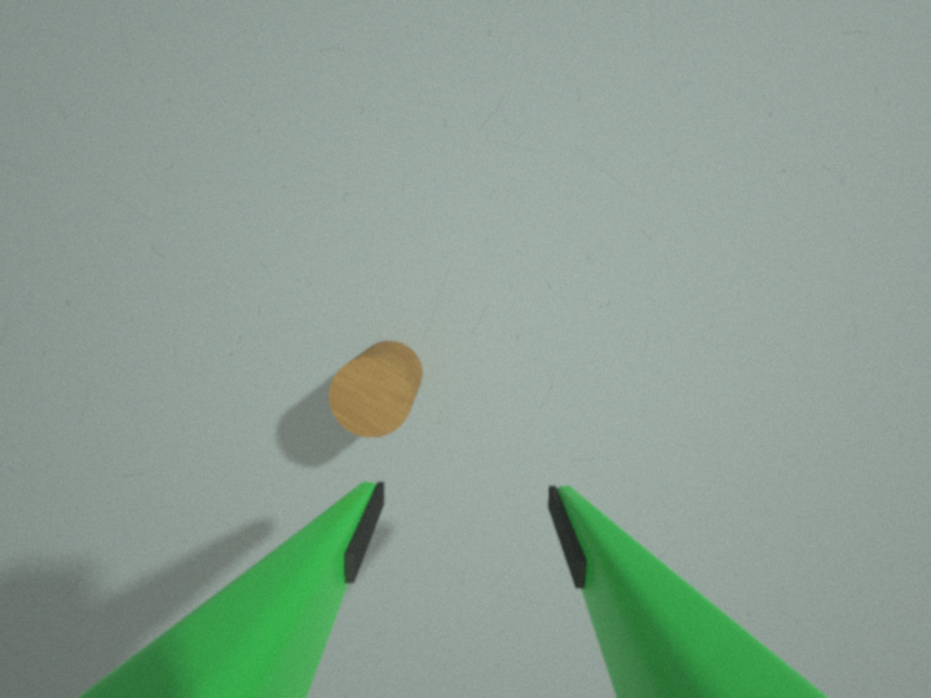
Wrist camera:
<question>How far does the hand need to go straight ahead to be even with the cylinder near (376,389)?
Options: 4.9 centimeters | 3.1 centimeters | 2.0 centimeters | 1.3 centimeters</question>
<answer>3.1 centimeters</answer>
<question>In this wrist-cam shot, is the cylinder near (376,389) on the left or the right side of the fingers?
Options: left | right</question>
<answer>left</answer>
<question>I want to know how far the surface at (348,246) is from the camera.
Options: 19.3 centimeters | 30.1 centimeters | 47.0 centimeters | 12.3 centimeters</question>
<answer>19.3 centimeters</answer>
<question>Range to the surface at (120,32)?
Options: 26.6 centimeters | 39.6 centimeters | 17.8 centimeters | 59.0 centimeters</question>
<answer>17.8 centimeters</answer>
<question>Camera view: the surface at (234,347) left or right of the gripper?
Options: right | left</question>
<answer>left</answer>
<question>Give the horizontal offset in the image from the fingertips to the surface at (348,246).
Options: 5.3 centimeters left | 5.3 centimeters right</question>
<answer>5.3 centimeters left</answer>
